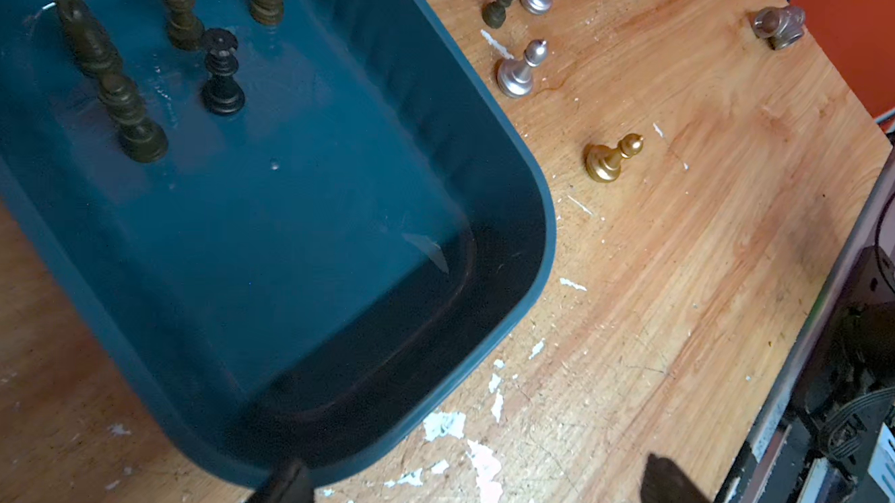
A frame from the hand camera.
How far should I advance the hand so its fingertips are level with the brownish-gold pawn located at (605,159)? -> 21.8 centimetres.
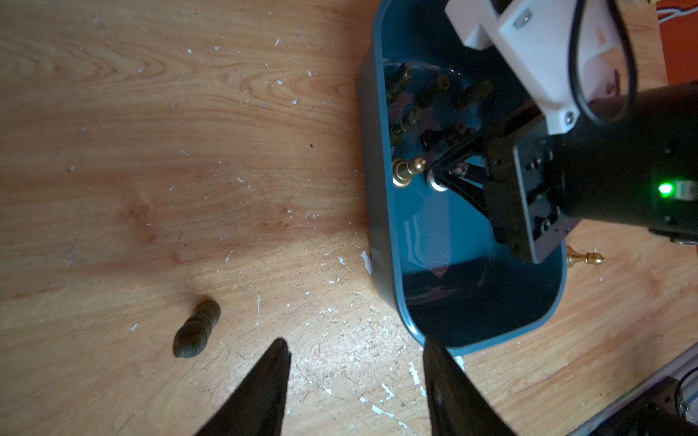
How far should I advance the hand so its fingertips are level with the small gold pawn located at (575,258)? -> 17.0 centimetres.
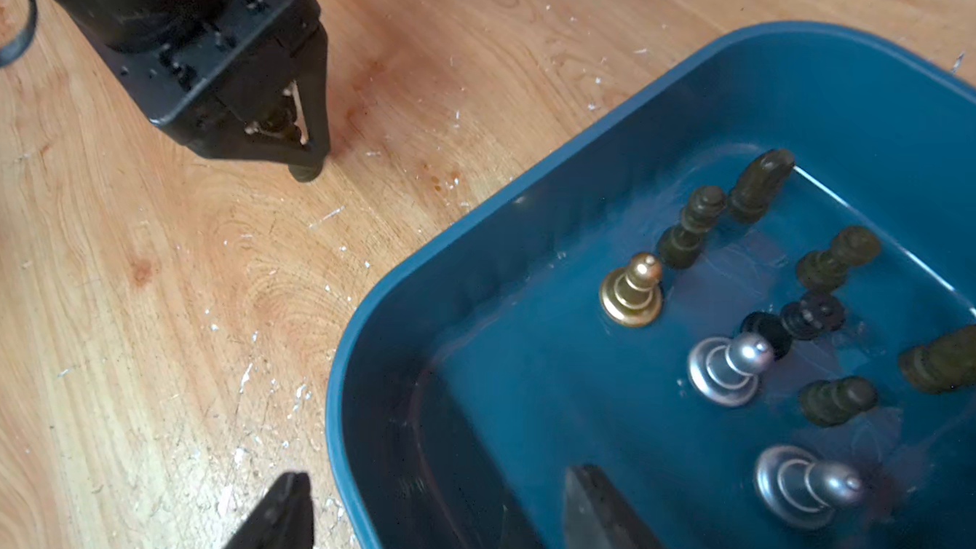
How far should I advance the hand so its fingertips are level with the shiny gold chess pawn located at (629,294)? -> 11.0 centimetres.
